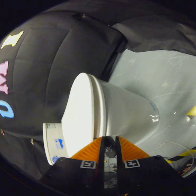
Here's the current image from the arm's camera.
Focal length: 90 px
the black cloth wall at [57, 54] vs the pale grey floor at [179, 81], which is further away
the black cloth wall
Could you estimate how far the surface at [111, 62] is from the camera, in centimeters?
about 75.6 cm
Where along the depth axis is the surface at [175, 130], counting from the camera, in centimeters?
about 31.8 cm
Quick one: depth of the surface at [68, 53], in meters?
about 0.543 m
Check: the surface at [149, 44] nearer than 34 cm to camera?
nope
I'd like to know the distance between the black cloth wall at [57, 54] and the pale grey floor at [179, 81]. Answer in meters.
about 0.796 m
